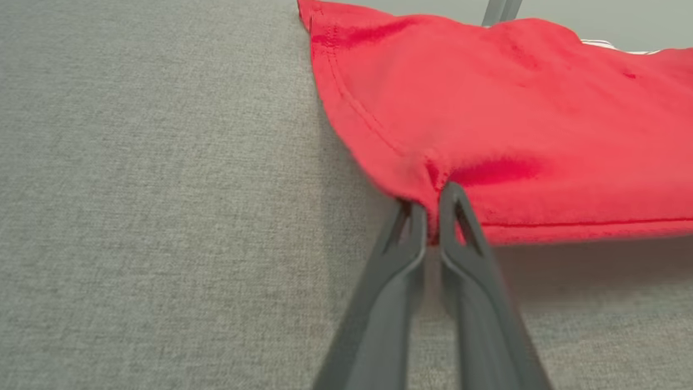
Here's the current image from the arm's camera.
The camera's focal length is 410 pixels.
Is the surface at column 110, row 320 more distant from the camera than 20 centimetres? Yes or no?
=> no
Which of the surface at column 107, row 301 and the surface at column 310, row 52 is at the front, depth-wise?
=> the surface at column 107, row 301
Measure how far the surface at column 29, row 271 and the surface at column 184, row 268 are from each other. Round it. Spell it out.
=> five centimetres
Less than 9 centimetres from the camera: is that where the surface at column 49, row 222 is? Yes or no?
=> no
